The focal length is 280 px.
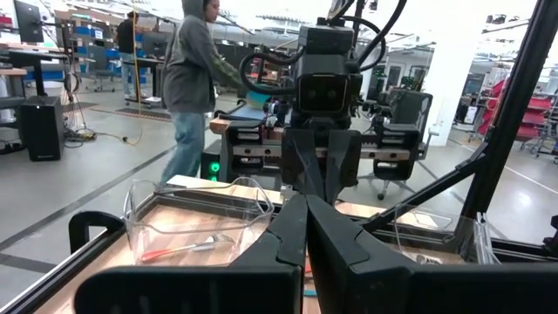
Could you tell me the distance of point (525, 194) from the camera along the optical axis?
11.613 feet

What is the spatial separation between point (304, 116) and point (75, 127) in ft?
14.93

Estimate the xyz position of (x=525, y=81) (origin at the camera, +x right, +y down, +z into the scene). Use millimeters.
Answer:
(453, -144, 517)

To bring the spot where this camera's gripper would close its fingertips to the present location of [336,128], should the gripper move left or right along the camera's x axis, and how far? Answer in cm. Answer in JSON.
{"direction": "right", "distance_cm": 4.3}

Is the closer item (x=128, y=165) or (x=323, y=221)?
(x=323, y=221)

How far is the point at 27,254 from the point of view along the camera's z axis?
1674 mm

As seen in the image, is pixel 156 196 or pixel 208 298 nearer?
pixel 208 298

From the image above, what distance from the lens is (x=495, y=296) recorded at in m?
0.04

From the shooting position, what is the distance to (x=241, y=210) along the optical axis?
681 mm

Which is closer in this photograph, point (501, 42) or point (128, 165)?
point (128, 165)

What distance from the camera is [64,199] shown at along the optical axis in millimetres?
2309

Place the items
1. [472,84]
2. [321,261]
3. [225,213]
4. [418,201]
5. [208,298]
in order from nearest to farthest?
[208,298] < [321,261] < [418,201] < [225,213] < [472,84]

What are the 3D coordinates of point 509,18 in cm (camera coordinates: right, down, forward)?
(373.3, -229.2, 455.7)

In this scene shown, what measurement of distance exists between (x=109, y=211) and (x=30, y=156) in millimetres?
1495

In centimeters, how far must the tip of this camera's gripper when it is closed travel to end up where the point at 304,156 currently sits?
13.6

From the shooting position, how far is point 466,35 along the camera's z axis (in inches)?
174.17

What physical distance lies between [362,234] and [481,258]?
654mm

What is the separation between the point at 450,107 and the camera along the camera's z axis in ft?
15.22

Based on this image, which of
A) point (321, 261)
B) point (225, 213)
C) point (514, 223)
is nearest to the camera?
point (321, 261)

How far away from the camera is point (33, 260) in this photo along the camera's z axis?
1.63m

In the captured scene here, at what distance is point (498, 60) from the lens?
482.6 centimetres

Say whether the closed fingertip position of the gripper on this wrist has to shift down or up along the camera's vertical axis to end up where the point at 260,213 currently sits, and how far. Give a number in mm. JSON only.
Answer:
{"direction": "down", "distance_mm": 108}

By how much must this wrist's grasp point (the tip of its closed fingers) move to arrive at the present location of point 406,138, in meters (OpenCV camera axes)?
(0.111, -0.039, 0.162)

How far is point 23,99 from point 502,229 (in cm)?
499.1

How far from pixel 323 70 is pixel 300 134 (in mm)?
63

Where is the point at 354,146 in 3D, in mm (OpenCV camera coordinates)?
(66, -12, 255)

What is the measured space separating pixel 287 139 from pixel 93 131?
4.44 meters
